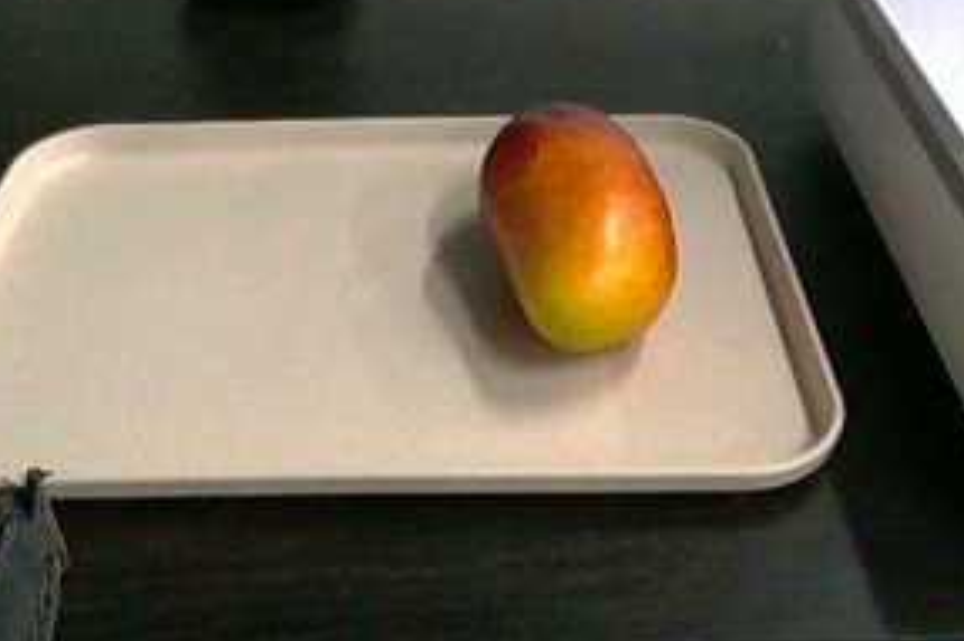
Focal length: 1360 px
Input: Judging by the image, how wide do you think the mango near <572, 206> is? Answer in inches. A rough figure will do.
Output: Approx. 2 in.
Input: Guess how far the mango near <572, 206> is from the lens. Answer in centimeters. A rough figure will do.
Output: Approx. 44 cm.
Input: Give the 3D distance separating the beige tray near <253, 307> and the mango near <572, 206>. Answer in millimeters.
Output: Approx. 125 mm.
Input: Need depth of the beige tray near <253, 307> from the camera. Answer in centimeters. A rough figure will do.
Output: Approx. 48 cm.
